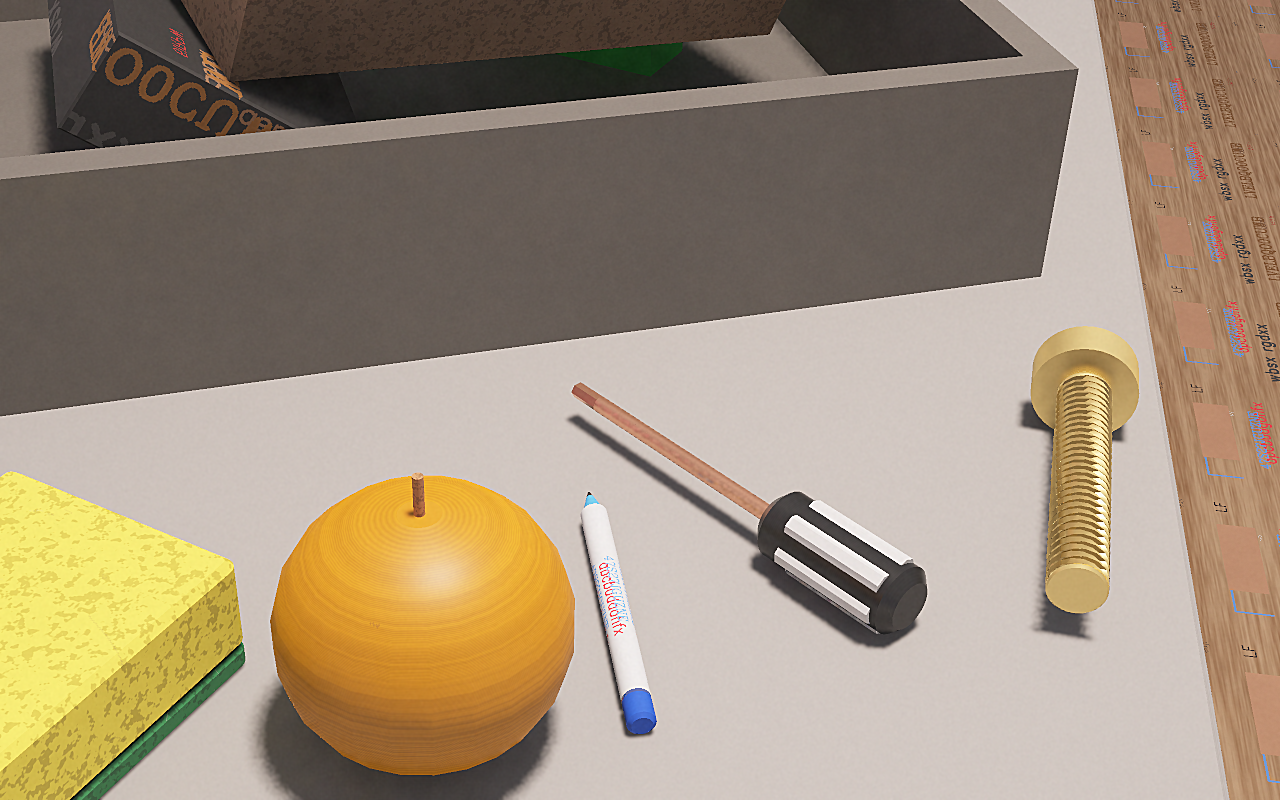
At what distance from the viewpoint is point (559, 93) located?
70.2 cm

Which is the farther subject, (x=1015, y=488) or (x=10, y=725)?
(x=1015, y=488)

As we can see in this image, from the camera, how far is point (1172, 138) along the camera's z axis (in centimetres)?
255.5

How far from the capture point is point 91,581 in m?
0.410

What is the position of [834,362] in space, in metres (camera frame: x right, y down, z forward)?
(0.060, -0.012, 0.555)

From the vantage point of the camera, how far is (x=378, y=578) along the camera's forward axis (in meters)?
0.374

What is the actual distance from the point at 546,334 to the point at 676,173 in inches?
2.55

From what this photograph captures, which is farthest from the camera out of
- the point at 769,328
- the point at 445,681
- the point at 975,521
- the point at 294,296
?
the point at 769,328

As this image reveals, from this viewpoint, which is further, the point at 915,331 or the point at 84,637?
the point at 915,331

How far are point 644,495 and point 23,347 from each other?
18.1 centimetres

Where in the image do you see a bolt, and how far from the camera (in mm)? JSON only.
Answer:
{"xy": [1083, 421], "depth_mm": 494}

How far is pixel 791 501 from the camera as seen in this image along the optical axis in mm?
463

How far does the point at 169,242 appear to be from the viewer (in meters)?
0.503

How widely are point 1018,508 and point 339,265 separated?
20.6cm

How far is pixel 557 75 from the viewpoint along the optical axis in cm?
71.6

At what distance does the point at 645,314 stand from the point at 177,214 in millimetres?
147

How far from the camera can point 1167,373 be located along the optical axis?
6.725 ft

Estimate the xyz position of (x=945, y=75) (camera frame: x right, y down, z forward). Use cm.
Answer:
(9.4, -10.0, 55.2)
